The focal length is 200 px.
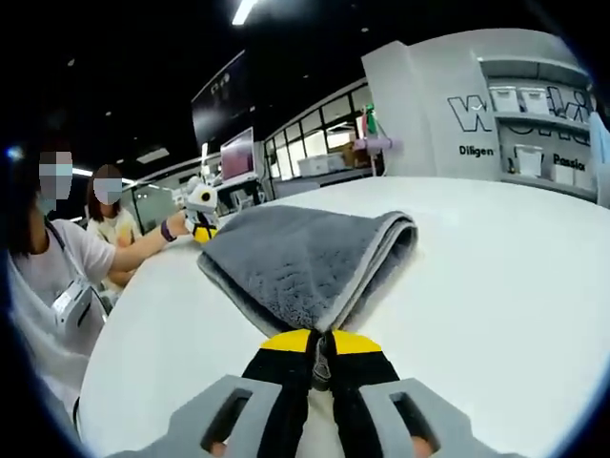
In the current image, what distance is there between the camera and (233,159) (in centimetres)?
95.3

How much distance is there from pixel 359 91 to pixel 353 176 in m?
2.191

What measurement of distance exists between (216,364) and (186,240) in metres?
0.523

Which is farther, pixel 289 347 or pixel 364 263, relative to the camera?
pixel 364 263

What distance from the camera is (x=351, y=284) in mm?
145

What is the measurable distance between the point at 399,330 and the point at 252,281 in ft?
0.446

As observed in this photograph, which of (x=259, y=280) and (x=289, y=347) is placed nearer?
(x=289, y=347)

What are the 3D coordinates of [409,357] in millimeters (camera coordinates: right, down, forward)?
(56, 72, 99)

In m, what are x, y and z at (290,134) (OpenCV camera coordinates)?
(-0.816, -3.119, 5.385)

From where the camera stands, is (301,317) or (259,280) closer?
(301,317)

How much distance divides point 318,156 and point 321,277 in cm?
242.1

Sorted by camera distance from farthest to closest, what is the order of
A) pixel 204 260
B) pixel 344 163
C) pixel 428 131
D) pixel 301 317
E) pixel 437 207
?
1. pixel 344 163
2. pixel 428 131
3. pixel 437 207
4. pixel 204 260
5. pixel 301 317

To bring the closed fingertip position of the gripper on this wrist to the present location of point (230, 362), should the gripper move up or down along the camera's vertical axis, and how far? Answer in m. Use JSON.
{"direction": "down", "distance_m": 0.032}

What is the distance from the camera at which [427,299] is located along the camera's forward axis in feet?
0.469

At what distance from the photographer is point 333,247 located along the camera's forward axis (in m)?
0.192

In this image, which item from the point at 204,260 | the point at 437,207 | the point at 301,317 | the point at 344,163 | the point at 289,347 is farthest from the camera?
the point at 344,163

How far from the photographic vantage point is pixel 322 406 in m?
0.080

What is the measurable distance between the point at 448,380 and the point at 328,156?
2.635 meters

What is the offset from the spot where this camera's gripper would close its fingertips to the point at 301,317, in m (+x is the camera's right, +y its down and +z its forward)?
(-0.022, -0.003, 0.001)

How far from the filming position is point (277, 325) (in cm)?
14.7

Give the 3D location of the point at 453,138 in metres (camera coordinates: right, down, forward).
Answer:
(1.664, -1.232, 1.841)

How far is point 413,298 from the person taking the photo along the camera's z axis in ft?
0.488

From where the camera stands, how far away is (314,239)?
0.713ft

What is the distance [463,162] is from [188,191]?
2695mm

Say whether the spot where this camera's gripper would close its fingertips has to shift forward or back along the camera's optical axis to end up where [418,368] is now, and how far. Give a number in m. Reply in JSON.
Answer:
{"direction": "back", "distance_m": 0.039}

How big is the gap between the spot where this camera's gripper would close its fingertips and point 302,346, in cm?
4.7

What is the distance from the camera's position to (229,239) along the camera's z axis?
30.3 cm
